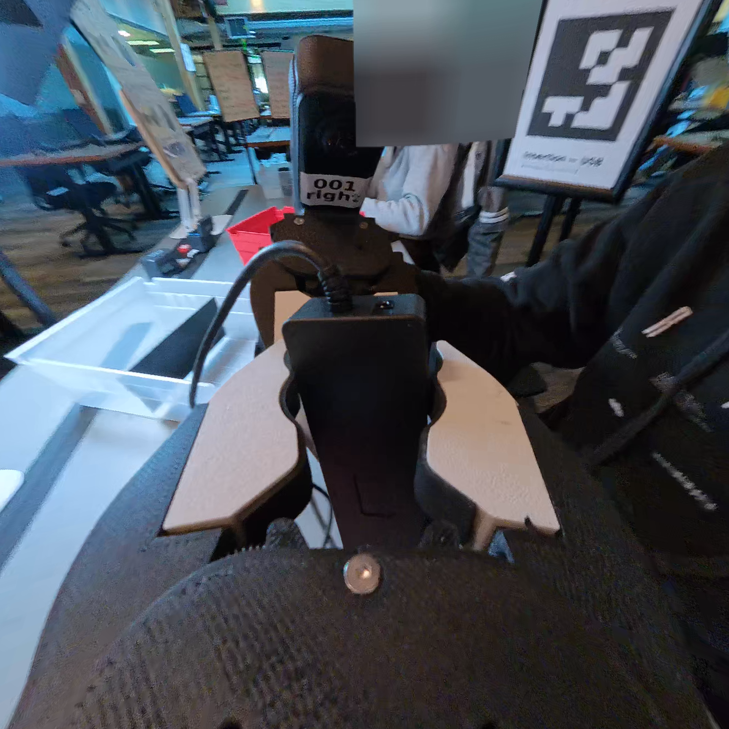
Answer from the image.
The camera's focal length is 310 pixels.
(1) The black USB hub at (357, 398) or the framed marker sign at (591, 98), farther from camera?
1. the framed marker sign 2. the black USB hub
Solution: 1
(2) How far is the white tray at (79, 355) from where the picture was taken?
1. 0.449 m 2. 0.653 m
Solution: 1
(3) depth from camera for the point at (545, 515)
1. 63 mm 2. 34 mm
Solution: 1
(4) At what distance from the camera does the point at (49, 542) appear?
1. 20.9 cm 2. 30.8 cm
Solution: 2
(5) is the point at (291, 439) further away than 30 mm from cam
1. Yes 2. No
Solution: 1
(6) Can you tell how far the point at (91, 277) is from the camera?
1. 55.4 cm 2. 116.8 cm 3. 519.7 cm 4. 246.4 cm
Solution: 4
